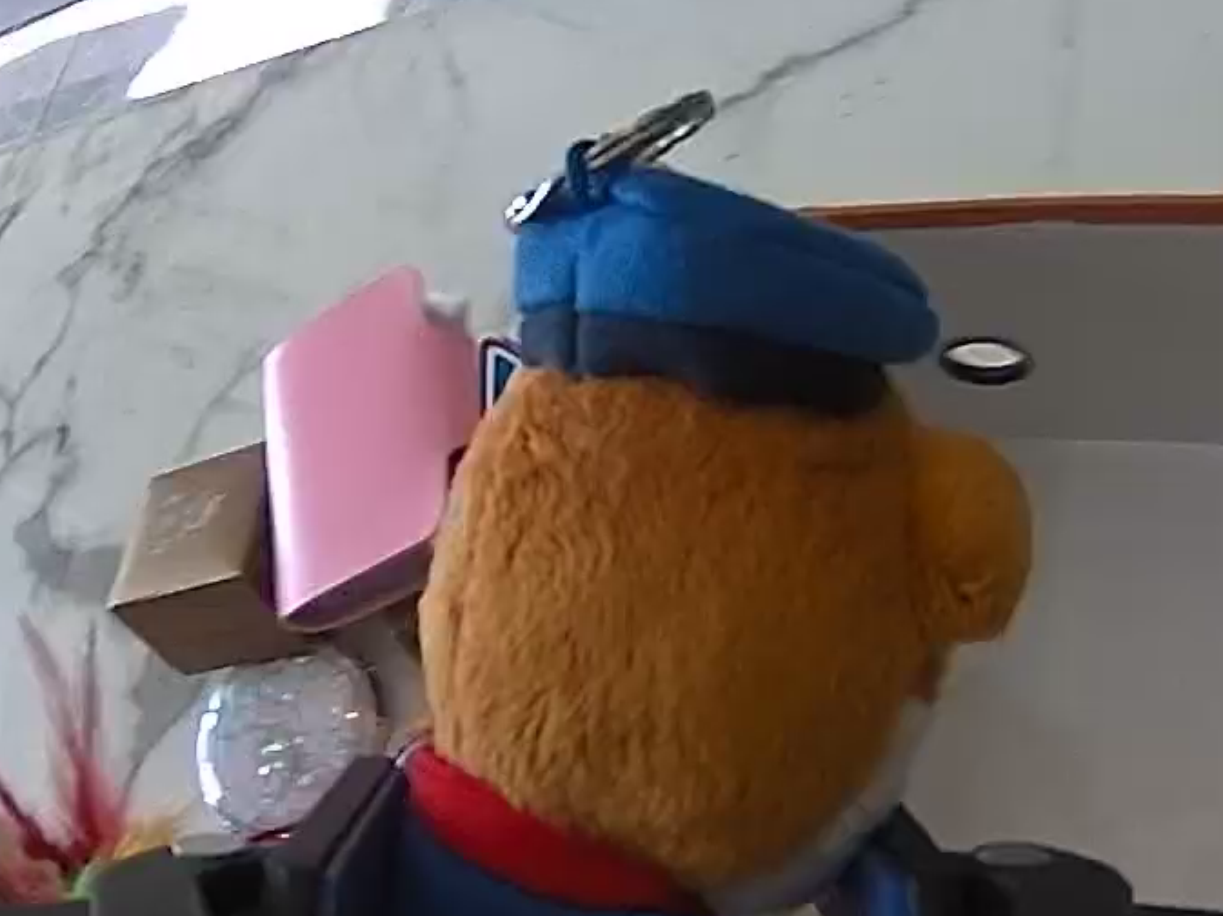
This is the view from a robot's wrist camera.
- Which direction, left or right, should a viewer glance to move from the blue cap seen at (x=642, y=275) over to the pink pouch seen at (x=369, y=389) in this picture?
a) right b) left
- b
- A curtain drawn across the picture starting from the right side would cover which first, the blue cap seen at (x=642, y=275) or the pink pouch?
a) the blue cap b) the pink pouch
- a
